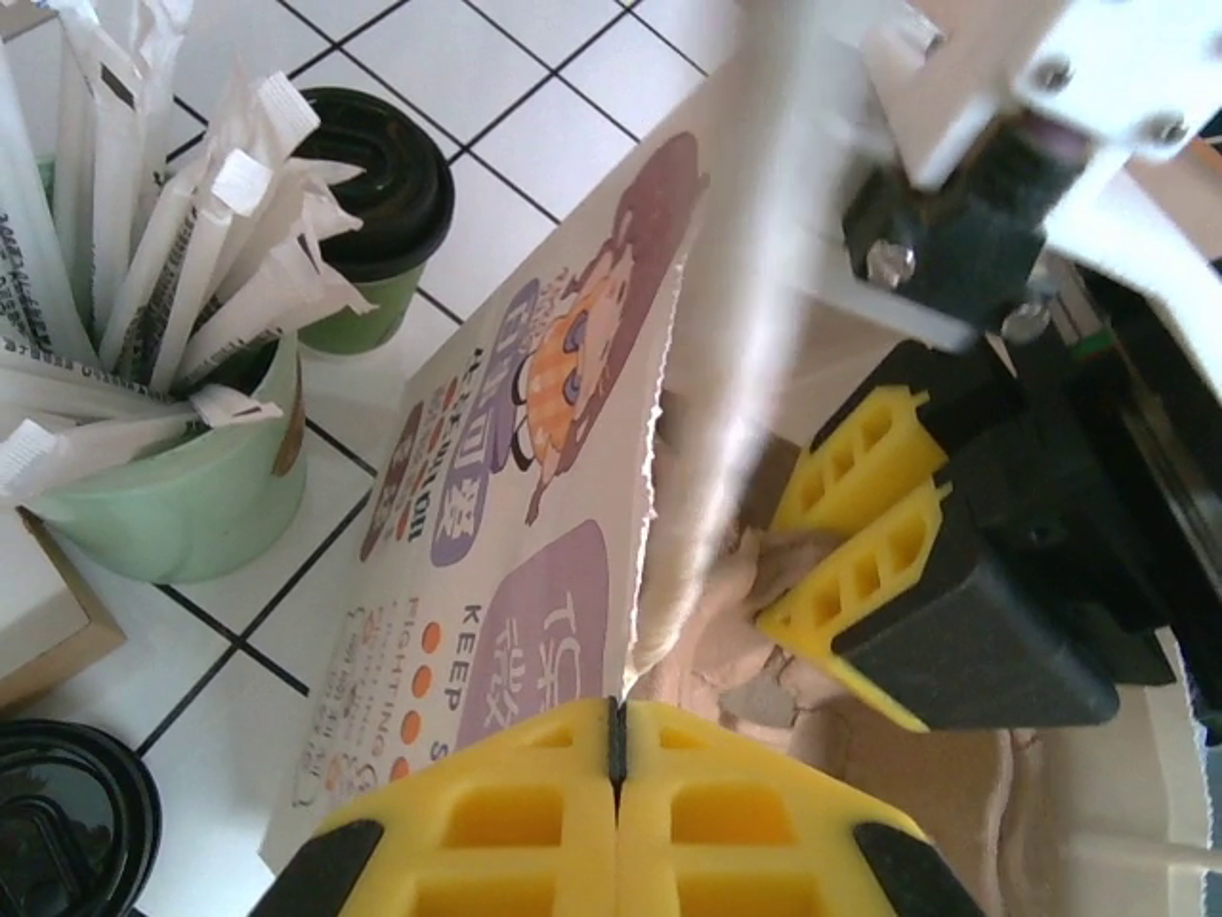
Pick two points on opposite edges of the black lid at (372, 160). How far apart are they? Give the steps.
Real size: about 7.7 cm
Endpoints: (354, 90), (402, 271)
Size in pixels = sqrt((402 - 354)^2 + (271 - 90)^2) = 187 px
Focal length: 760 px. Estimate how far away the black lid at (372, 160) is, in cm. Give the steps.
Depth = focal length * real size / size in pixels = 760 * 7.7 / 187 = 31.3 cm
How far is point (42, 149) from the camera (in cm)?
37.9
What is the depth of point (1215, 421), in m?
0.103
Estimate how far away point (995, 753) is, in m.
0.181
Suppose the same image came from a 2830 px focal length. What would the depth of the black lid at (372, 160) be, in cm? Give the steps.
Depth = focal length * real size / size in pixels = 2830 * 7.7 / 187 = 116.5 cm
